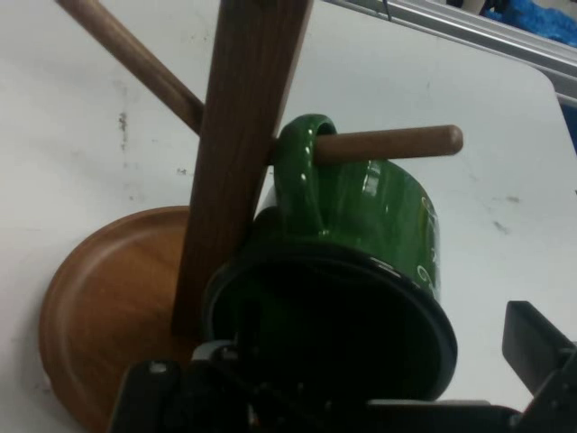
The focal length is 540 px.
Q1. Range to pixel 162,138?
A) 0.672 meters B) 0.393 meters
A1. B

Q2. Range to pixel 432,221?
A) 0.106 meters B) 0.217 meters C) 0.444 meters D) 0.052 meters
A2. B

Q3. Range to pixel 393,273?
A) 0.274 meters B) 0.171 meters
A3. B

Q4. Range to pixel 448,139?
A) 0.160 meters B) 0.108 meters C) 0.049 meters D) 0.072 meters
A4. A

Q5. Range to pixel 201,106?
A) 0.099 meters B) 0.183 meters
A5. B

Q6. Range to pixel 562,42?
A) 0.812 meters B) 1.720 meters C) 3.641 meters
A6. A

